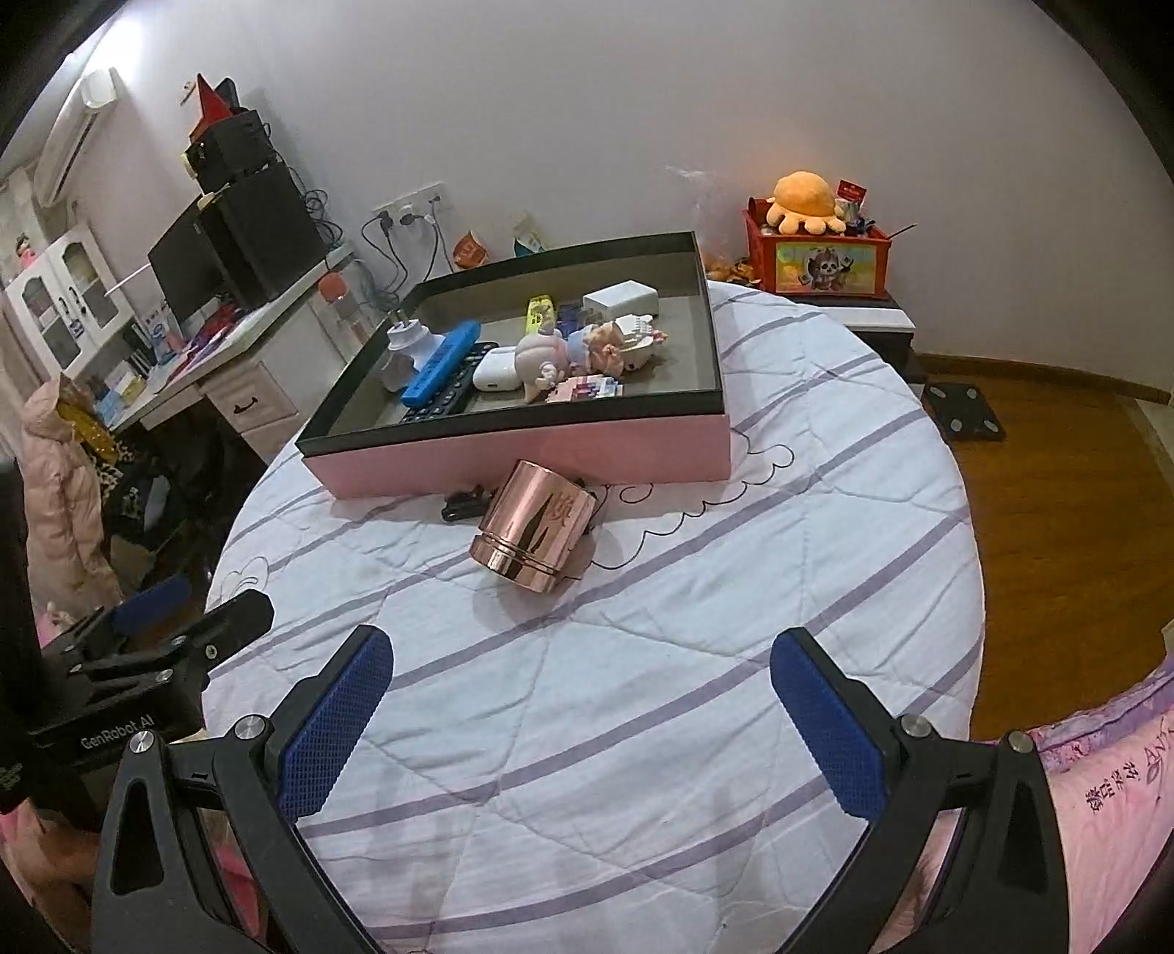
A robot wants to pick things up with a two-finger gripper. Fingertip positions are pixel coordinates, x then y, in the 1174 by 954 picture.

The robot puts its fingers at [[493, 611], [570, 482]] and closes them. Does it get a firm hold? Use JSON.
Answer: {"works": true}

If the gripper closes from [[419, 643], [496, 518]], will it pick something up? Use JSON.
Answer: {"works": false, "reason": "slips"}

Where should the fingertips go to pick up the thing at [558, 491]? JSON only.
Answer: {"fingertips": [[481, 505], [619, 556]]}

